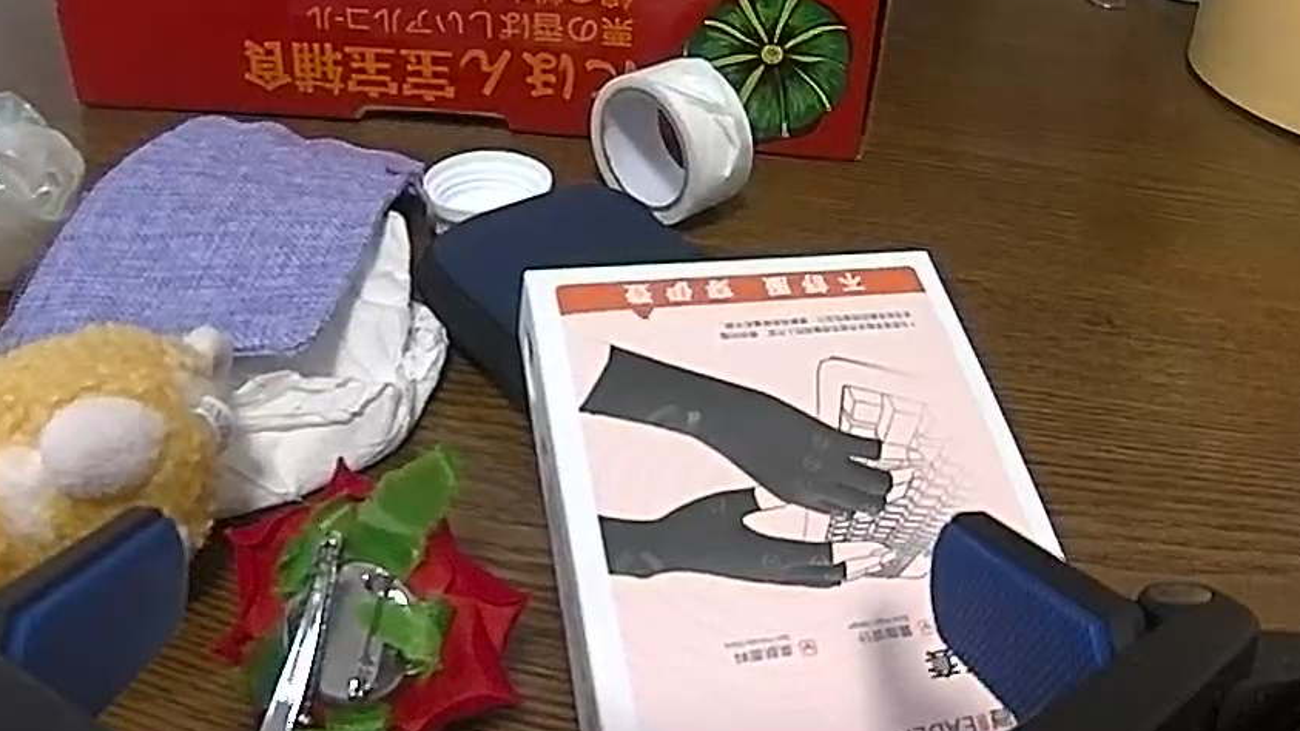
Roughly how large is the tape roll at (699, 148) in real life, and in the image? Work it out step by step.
Actual span ≈ 4.9 cm
Edge pixels: (644, 68), (699, 213)
Span in the image = sqrt((699 - 644)^2 + (213 - 68)^2) = 155 px
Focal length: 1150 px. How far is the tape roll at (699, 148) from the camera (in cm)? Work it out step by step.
Distance = focal length * actual span / span in the image = 1150 * 4.9 / 155 = 36.4 cm
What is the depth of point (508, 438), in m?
0.287
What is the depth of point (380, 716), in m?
0.193
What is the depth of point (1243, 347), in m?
0.316
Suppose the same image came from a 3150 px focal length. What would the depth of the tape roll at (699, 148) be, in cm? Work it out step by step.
Distance = focal length * actual span / span in the image = 3150 * 4.9 / 155 = 99.6 cm
